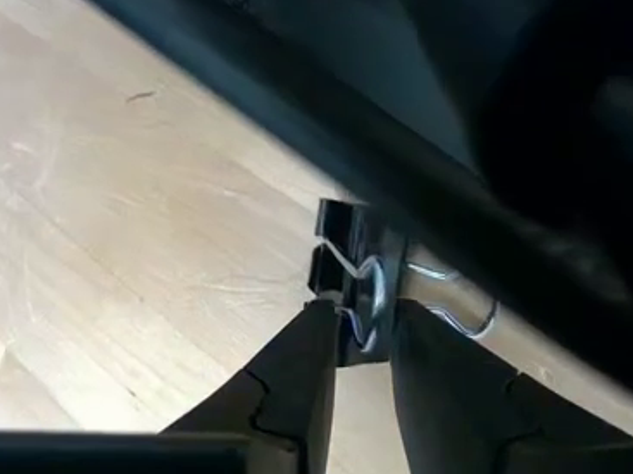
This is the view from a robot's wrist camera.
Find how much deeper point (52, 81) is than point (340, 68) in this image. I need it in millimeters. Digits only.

43

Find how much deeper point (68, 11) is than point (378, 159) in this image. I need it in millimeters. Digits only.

45

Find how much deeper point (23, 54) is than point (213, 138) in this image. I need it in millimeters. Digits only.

33

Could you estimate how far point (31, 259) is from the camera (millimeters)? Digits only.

179

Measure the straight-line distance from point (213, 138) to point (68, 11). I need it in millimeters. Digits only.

71

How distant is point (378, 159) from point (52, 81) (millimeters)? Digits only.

114

